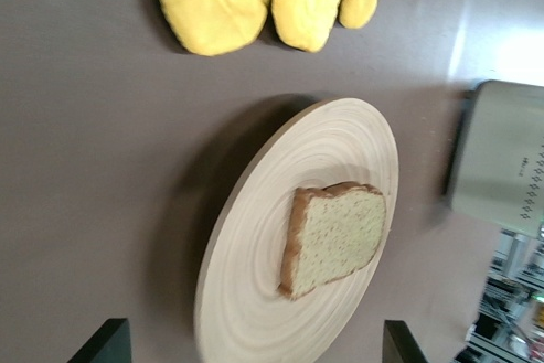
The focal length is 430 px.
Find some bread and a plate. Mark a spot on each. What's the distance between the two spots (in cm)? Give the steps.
Bread: pixel (338, 222), depth ≈ 44.7 cm
Plate: pixel (259, 339), depth ≈ 41.9 cm
Offset across the image ≈ 13.8 cm
Depth offset = 44.7 - 41.9 = 2.8 cm
Total distance = √(offset across the image² + depth offset²) = √(13.8² + 2.8²) = 14.1 cm
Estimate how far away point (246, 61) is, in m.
0.335
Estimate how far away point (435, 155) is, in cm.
71.7
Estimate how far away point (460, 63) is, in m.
0.684
